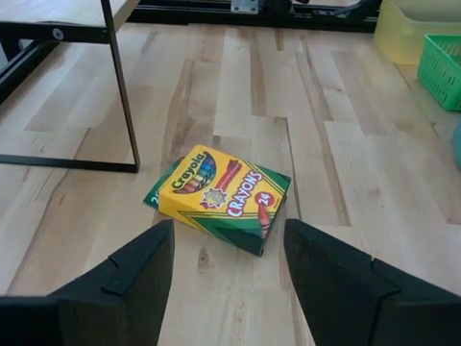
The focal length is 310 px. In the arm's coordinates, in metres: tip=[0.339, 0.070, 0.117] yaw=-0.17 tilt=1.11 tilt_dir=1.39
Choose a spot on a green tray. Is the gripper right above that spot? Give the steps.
Green tray: pixel (450, 83)
Where the gripper would land: (216, 345)
Error right in the picture ≈ 0.295 m
Error up in the picture ≈ 0.283 m
Picture right, in the arm's axes = (cos(yaw), sin(yaw)) = (cos(-0.17), sin(-0.17)) = (0.986, -0.169)
Picture up, in the arm's axes = (-sin(yaw), cos(yaw)) = (0.169, 0.986)
Move = error right × picture right + error up × picture up = 0.295 × (0.986, -0.169) + 0.283 × (0.169, 0.986) = (0.339, 0.229) m
Goal = tip + move = (0.339, 0.070) + (0.339, 0.229) = (0.678, 0.299) m
Length of the move = √(0.339² + 0.229²) = 0.409 m
Lined up (within 0.02 m)? 0.409 ≥ 0.02, so no
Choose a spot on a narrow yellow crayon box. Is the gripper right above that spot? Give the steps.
Narrow yellow crayon box: pixel (222, 193)
Where the gripper would land: (216, 345)
Error right in the picture ≈ 0.007 m
Error up in the picture ≈ 0.110 m
Picture right, in the arm's axes = (cos(yaw), sin(yaw)) = (cos(-0.17), sin(-0.17)) = (0.986, -0.169)
Picture up, in the arm's axes = (-sin(yaw), cos(yaw)) = (0.169, 0.986)
Move = error right × picture right + error up × picture up = 0.007 × (0.986, -0.169) + 0.110 × (0.169, 0.986) = (0.025, 0.107) m
Goal = tip + move = (0.339, 0.070) + (0.025, 0.107) = (0.364, 0.177) m
Length of the move = √(0.025² + 0.107²) = 0.110 m
Lined up (within 0.02 m)? 0.110 ≥ 0.02, so no
